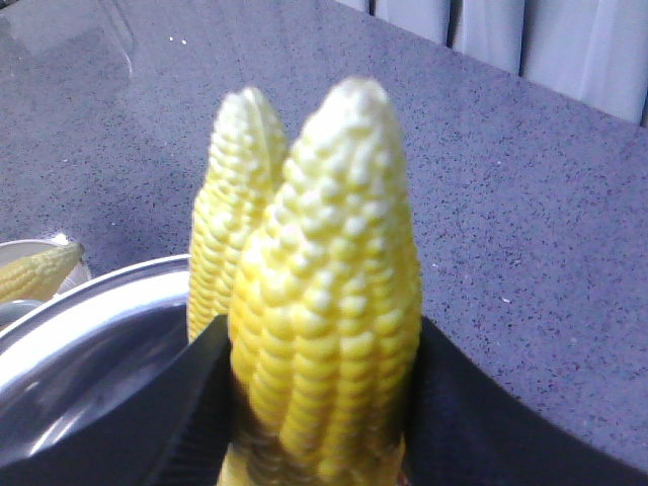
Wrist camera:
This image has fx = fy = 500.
Prompt: Which is farther away in this picture, point <169, 397> or point <582, 329>?
Response: point <582, 329>

